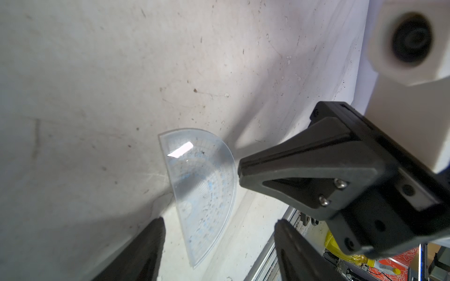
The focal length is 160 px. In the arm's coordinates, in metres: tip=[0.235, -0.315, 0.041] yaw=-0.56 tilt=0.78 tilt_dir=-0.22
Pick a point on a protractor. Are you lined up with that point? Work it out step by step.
Protractor: at (201, 194)
Spot straight below the gripper: (195, 205)
Gap right in the picture ~ 0.006 m
Gap up in the picture ~ 0.006 m
Picture right, in the arm's axes = (cos(yaw), sin(yaw)) = (cos(-0.56), sin(-0.56)) = (0.847, -0.531)
Picture up, in the arm's axes = (-sin(yaw), cos(yaw)) = (0.531, 0.847)
Move = gap right * picture right + gap up * picture up = 0.006 * (0.847, -0.531) + 0.006 * (0.531, 0.847) = (0.008, 0.002) m
New position = tip + move = (0.235, -0.315) + (0.008, 0.002) = (0.243, -0.313) m
Length of the move = sqrt(0.008**2 + 0.002**2) = 0.008 m
Lined up (within 0.02 m)? 0.008 < 0.02, so yes
